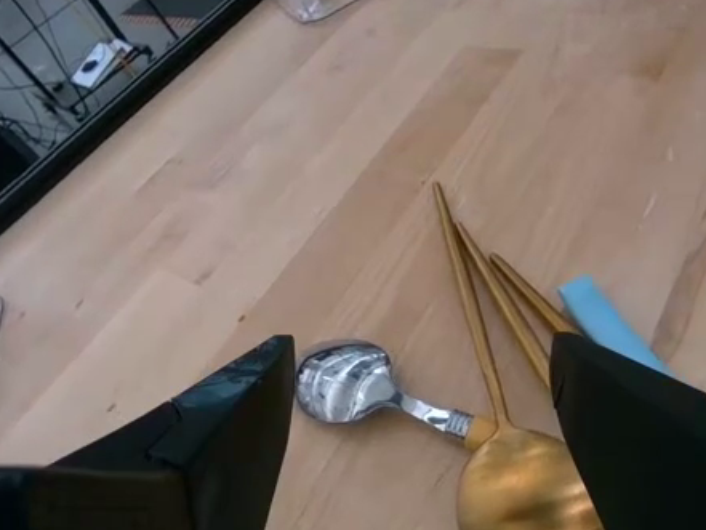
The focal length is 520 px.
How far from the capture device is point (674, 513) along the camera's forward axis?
0.215ft

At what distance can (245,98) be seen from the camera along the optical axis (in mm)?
455

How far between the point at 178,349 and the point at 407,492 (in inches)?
6.08

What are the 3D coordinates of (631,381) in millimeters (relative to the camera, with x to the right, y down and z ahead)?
(43, 18, 78)

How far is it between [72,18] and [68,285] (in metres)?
3.64

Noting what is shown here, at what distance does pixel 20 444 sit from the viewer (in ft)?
0.94

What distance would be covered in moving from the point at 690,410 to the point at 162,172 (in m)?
0.42

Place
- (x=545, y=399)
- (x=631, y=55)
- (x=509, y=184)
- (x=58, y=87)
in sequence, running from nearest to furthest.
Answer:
(x=545, y=399)
(x=509, y=184)
(x=631, y=55)
(x=58, y=87)

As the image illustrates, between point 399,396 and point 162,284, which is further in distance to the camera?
point 162,284

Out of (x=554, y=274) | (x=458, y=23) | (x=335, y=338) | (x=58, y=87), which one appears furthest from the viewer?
(x=58, y=87)

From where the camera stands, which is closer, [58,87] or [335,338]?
[335,338]

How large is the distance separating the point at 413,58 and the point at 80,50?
3588mm

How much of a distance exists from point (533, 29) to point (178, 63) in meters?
0.36

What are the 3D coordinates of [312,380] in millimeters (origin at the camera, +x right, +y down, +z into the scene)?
(-18, 52, 232)

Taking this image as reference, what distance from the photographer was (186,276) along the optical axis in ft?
1.08

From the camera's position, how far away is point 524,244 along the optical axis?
9.86 inches

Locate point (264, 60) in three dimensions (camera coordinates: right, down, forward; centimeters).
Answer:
(-8.3, -19.4, 49.3)

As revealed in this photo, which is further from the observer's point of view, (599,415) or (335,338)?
(335,338)

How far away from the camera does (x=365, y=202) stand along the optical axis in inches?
12.24

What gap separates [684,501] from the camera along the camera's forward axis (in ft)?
0.21

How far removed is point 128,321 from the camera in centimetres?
32.0

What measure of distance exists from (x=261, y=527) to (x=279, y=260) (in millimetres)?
226

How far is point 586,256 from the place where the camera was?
0.23 m
